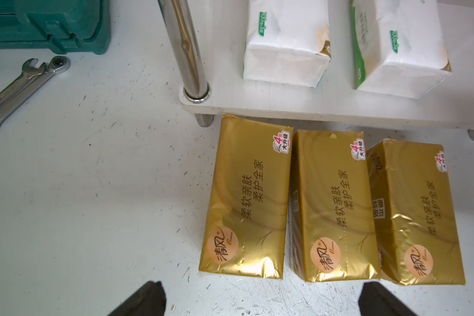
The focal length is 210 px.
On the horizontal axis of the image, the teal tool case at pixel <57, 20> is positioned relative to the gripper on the left.
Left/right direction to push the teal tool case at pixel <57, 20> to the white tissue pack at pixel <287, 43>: right.
